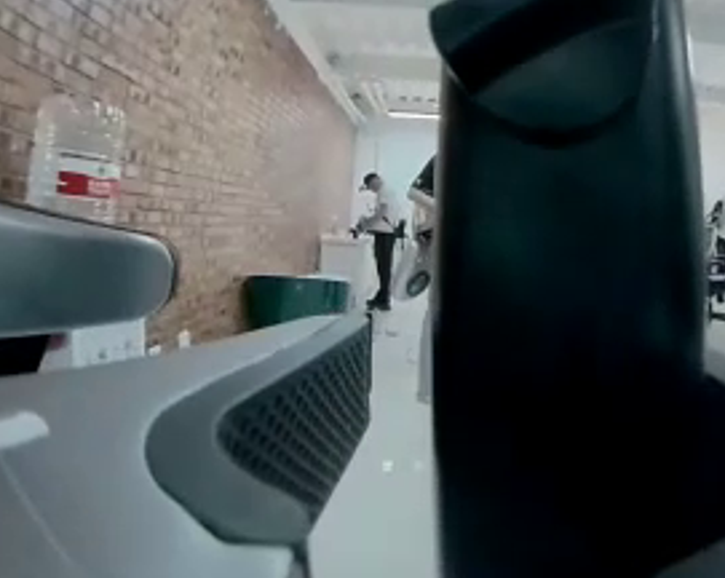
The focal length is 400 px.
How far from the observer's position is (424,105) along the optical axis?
371.8 centimetres

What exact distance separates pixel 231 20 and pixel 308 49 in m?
1.189

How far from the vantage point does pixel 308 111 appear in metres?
3.131

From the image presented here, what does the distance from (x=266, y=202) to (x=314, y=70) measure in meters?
1.260

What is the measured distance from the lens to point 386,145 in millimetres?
3943

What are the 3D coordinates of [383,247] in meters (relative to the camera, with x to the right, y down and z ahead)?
(0.182, -0.361, 3.723)

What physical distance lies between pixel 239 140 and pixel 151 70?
0.811m

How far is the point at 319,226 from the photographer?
3.869 metres

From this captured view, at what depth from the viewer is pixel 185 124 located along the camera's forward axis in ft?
5.440

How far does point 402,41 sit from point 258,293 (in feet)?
8.043

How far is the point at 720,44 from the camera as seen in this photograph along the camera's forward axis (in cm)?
185.0

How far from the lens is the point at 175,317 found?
1830 mm

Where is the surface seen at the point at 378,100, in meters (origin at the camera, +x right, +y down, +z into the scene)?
(0.081, -1.832, 3.797)

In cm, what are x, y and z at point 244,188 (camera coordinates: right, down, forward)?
(-67.0, -52.1, 231.7)

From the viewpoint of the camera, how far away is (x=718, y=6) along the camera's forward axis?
1.615 metres

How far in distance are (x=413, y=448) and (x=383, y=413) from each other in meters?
0.343

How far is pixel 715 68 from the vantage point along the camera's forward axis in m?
2.547
